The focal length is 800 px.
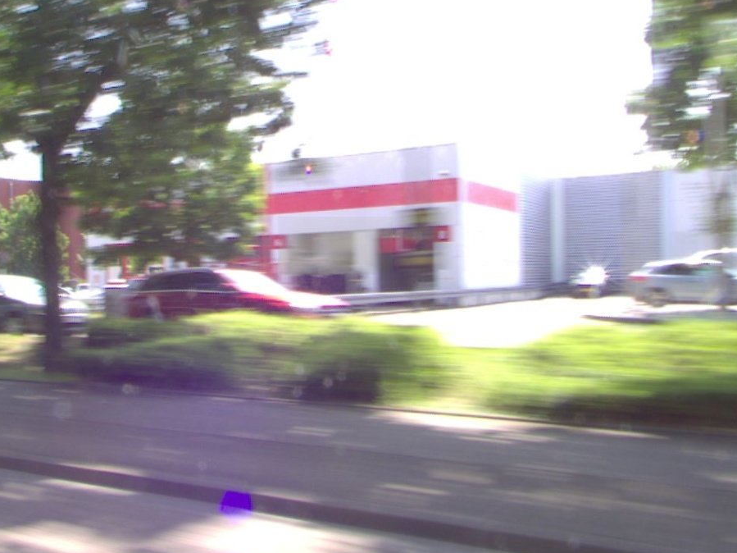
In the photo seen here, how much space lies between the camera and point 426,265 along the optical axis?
38.4 feet

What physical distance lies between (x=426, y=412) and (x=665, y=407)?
7.17ft

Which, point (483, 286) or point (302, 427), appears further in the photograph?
point (483, 286)

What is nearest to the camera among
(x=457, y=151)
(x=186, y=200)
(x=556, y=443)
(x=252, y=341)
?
(x=556, y=443)

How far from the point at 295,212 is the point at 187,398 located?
31.1m

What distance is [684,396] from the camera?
739 centimetres

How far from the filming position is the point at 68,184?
12.4m

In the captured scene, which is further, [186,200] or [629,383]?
[186,200]

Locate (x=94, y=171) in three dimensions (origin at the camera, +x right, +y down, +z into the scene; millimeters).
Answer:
(-4571, -1679, 13009)

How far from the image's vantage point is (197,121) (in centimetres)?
1080

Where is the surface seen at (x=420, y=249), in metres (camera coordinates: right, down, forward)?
(0.73, -0.37, 11.83)

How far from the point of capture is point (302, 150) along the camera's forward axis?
10.1 meters

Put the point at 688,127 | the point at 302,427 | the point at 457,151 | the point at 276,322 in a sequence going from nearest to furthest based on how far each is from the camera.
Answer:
the point at 302,427 → the point at 276,322 → the point at 688,127 → the point at 457,151

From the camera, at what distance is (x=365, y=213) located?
38499 mm

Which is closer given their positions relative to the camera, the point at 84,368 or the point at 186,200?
the point at 84,368

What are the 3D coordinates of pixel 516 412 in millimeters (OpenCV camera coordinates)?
(1418, 1278, 8057)

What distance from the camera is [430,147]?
3702 centimetres

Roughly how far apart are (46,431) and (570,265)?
46744 mm

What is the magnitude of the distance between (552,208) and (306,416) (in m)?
45.3

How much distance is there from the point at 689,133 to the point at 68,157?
15739 mm

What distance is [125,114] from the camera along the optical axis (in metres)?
11.2

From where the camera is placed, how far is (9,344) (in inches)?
594

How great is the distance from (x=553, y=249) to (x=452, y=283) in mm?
16921
